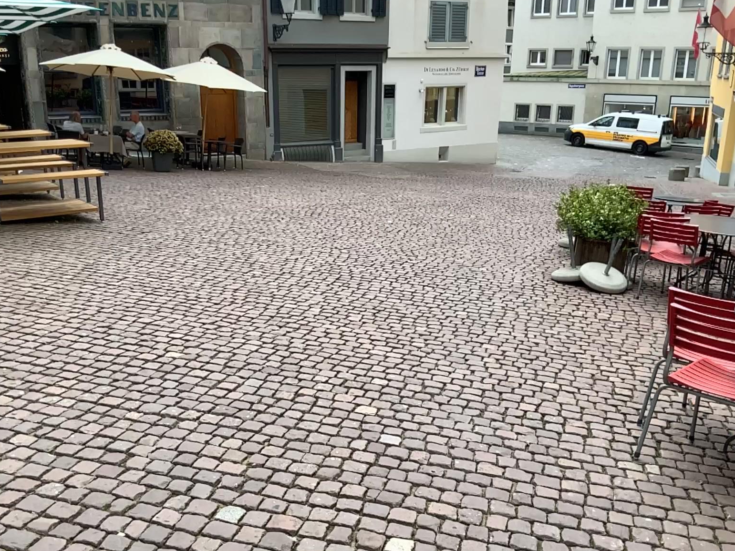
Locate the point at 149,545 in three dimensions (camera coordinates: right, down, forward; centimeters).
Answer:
(-72, 88, 244)

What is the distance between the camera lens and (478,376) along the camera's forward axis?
4254mm

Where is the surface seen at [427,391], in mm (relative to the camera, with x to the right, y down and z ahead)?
(316, 607, 3989)

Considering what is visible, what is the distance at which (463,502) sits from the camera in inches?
114

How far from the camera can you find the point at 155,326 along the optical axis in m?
4.69

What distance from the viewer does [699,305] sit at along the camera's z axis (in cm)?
336

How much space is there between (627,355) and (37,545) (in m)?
3.71

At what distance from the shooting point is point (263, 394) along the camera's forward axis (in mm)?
3775

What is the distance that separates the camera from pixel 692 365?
329cm

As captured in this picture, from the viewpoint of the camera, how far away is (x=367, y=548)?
8.29 feet

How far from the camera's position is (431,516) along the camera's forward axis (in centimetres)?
277

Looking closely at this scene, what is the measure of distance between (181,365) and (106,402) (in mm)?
598

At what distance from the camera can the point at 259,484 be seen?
2.89 metres

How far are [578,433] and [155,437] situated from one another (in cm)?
193

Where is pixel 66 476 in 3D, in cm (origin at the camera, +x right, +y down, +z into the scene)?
(-114, 76, 281)
